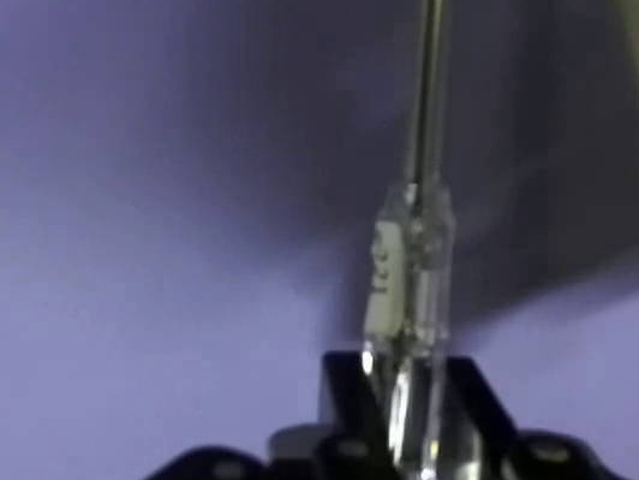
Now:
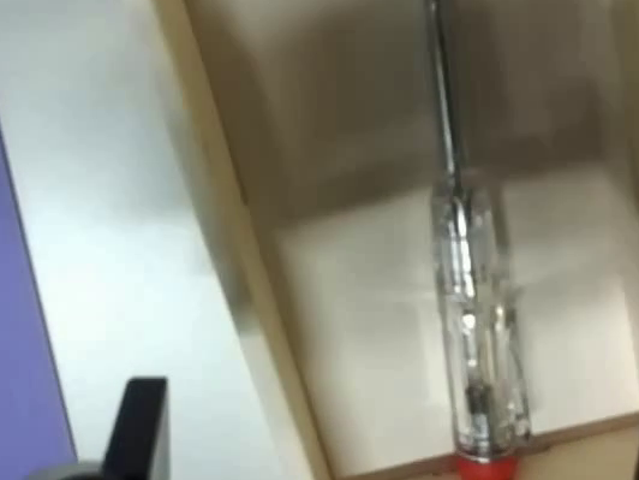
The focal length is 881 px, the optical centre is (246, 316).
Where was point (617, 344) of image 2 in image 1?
out of view
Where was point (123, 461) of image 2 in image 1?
on the gripper
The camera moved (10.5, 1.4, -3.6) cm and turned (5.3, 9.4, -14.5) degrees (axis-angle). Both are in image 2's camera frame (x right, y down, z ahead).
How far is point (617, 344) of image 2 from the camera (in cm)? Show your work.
In image 1: out of view, so can't triangulate
Depth by eye ≈ 21.3 cm
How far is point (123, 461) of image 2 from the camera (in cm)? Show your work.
In image 1: it moves with the camera, so can't triangulate
Depth by eye ≈ 12.7 cm
